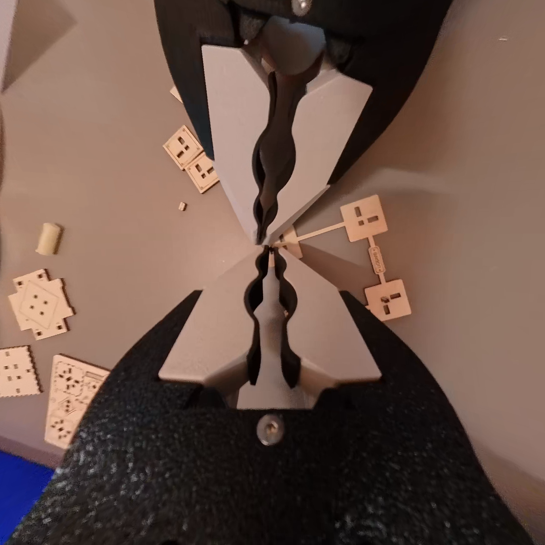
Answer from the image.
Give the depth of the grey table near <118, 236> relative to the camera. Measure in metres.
0.185
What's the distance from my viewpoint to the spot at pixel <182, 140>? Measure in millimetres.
168
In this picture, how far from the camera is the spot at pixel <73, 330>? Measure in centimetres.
20.1
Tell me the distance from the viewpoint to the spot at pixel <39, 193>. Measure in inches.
7.5
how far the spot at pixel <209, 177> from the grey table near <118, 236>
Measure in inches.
3.6
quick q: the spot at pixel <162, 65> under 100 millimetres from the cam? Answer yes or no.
No.
